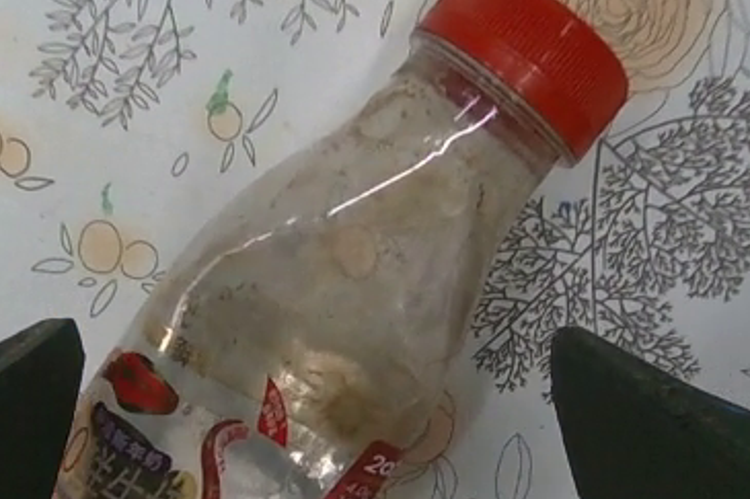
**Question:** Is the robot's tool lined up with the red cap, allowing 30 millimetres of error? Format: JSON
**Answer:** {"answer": false}

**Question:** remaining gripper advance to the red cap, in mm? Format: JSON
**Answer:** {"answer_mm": 37}

